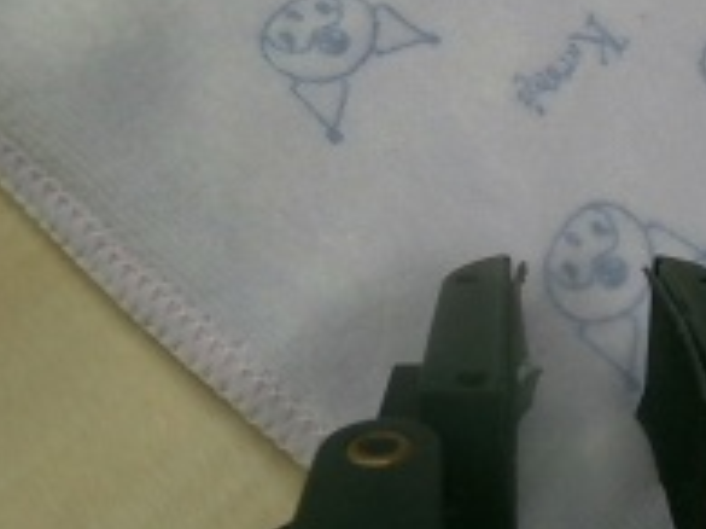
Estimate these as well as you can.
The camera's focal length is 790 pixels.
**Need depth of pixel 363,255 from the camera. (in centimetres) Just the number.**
10.6

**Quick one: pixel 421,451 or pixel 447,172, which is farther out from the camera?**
pixel 447,172

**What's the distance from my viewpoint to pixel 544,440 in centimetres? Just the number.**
10.5

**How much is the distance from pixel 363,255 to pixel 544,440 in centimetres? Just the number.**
3.5

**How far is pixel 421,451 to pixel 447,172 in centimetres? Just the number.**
5.5

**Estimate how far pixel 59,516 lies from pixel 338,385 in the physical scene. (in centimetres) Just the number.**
6.0

